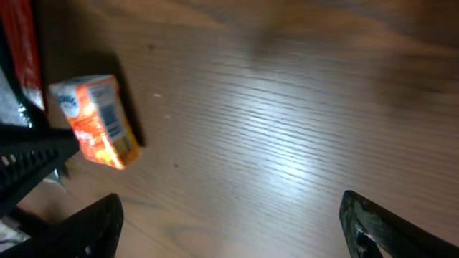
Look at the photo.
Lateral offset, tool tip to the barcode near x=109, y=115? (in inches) 3.6in to the left.
